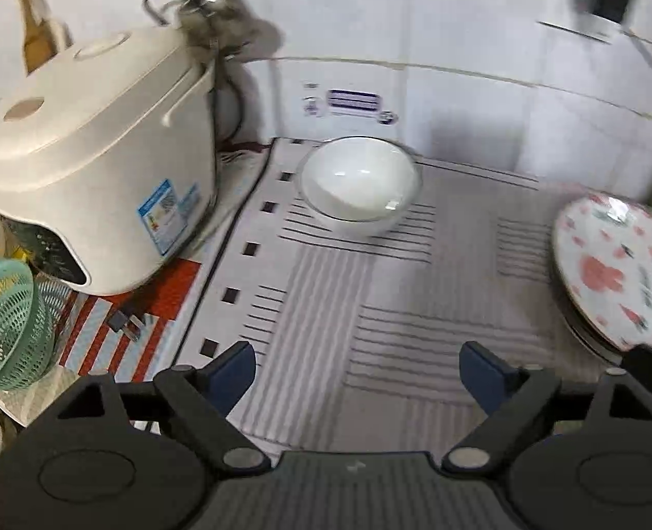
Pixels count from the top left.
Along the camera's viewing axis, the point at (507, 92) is 37 cm out.
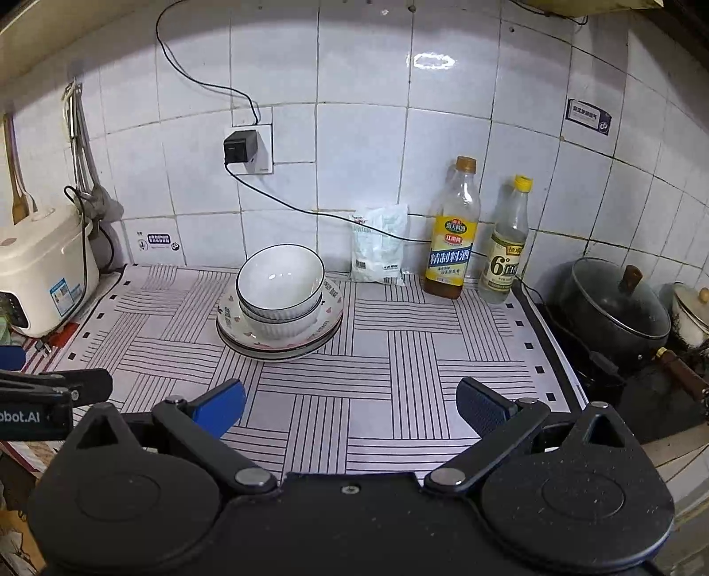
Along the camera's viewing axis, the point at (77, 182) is 51 cm out.
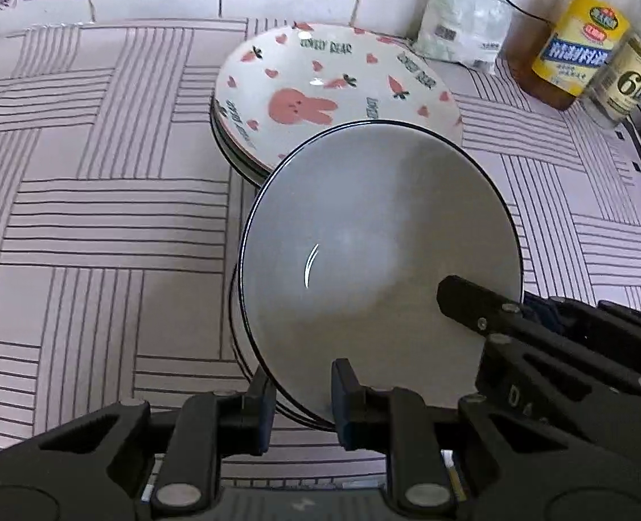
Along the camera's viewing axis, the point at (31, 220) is 28 cm out.
